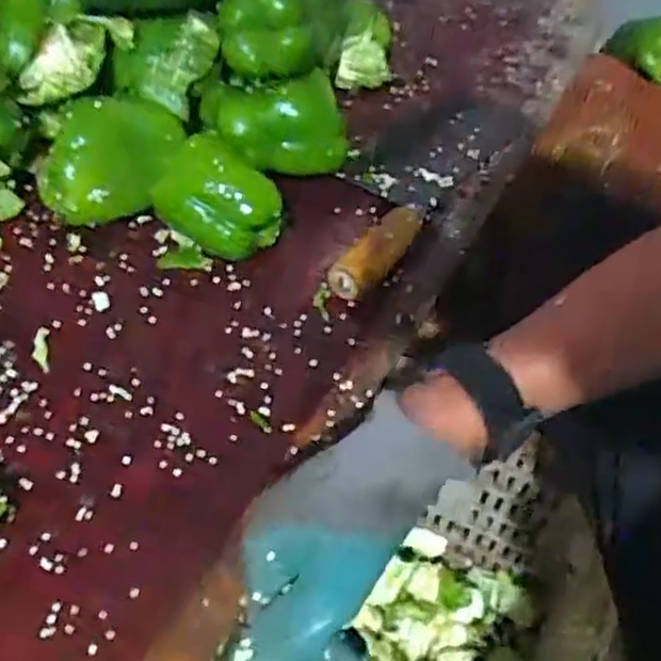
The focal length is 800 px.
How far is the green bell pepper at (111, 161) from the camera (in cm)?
59.3
